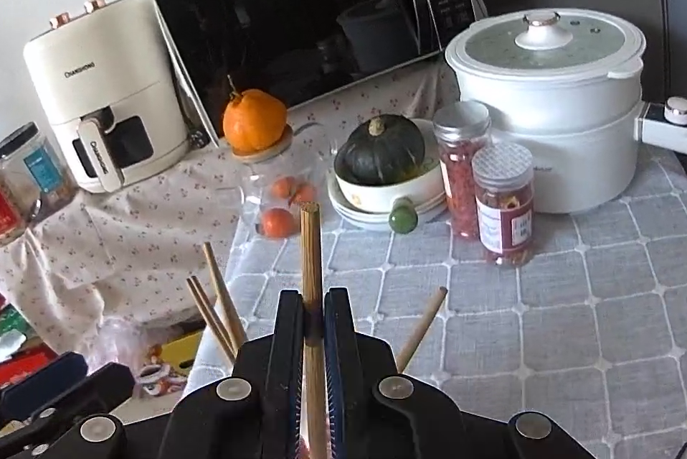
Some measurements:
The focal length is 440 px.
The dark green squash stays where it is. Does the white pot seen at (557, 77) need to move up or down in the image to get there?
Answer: Down
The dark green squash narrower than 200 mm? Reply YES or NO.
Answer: YES
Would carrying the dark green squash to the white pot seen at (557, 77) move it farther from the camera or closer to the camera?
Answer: Closer
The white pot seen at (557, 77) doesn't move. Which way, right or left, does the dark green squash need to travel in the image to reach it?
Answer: Right
